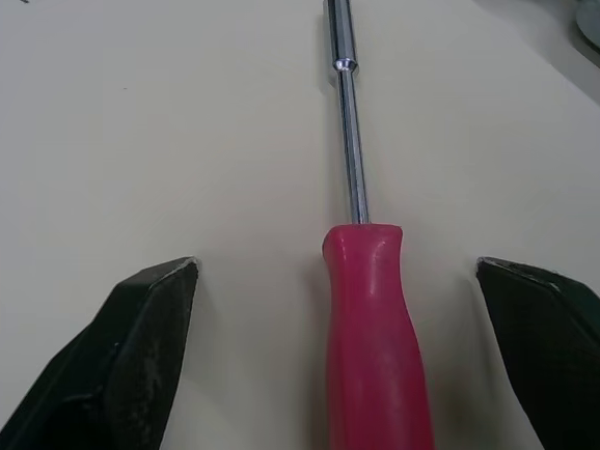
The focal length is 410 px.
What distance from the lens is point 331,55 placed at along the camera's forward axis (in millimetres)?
128

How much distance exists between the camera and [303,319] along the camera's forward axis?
0.099m

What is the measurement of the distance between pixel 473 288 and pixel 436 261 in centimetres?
1.1

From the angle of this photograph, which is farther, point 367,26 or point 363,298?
point 367,26

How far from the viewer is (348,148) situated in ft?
0.376

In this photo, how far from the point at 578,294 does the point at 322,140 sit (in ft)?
0.241

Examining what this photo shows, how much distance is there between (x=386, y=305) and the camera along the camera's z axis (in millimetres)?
83

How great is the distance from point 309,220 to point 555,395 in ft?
0.212

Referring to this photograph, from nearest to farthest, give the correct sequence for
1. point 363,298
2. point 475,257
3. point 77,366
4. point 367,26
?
point 77,366 < point 363,298 < point 475,257 < point 367,26

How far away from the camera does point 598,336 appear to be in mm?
61

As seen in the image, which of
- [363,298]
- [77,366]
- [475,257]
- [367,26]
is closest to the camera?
[77,366]

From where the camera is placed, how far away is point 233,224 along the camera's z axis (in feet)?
0.350

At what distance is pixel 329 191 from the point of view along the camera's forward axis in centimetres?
11.2

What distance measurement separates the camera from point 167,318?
0.078 metres

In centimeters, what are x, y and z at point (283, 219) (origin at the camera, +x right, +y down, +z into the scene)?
(-0.4, -0.2, 10.8)

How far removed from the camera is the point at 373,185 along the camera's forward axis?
11.2 centimetres

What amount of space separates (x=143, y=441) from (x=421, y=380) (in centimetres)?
5.1

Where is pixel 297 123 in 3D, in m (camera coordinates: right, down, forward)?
(-0.001, -0.029, 0.119)

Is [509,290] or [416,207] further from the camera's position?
[416,207]

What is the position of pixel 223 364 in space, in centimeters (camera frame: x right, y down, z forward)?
(-1.7, 3.2, 9.3)

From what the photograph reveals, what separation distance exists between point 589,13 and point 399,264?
113mm

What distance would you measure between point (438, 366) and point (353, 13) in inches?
4.53

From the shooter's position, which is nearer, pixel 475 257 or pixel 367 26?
pixel 475 257
